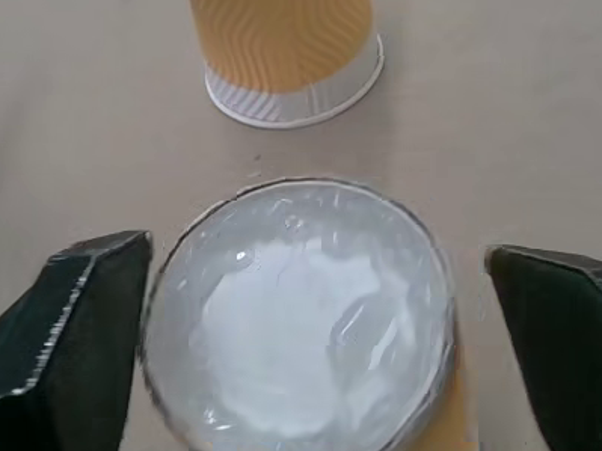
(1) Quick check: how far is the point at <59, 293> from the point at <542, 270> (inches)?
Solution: 2.7 in
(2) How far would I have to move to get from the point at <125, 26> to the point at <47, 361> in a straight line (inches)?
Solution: 10.2 in
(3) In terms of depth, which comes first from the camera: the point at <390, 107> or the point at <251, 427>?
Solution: the point at <251, 427>
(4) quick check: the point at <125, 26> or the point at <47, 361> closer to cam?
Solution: the point at <47, 361>
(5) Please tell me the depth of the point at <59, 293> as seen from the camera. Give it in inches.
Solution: 2.8 in
